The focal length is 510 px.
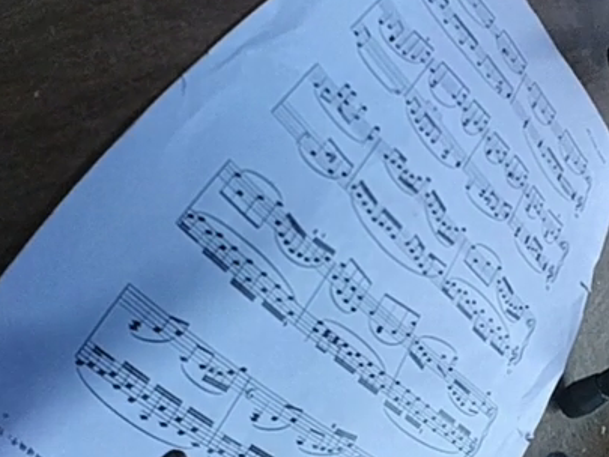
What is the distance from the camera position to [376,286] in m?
0.172

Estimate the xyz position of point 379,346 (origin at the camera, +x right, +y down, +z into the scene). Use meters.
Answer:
(0.026, 0.041, 0.172)

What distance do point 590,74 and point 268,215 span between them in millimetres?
223

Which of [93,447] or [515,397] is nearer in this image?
[93,447]

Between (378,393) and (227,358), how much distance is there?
0.188 feet

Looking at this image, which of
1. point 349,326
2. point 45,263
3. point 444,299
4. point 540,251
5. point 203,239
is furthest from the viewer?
point 540,251

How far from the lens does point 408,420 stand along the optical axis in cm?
17.6

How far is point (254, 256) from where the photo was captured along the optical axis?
0.151m

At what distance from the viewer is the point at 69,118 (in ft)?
0.416

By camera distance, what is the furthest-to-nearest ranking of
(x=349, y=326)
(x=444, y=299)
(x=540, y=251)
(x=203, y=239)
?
(x=540, y=251) → (x=444, y=299) → (x=349, y=326) → (x=203, y=239)

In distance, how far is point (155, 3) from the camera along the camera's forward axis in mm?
139

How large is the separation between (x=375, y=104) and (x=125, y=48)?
88 mm

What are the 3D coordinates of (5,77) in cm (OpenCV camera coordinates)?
(-8.2, -4.0, 11.8)

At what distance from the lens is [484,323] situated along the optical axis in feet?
0.651

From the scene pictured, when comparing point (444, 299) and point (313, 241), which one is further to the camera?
point (444, 299)

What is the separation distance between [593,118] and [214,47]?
220mm

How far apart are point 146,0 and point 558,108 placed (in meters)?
0.204

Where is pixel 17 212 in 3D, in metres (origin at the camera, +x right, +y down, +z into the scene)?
(-0.076, -0.004, 0.119)

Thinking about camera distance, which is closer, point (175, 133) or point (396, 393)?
point (175, 133)

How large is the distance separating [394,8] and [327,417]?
15.3 centimetres

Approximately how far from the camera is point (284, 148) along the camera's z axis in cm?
15.8

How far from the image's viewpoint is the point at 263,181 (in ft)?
0.505

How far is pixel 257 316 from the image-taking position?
0.151 meters
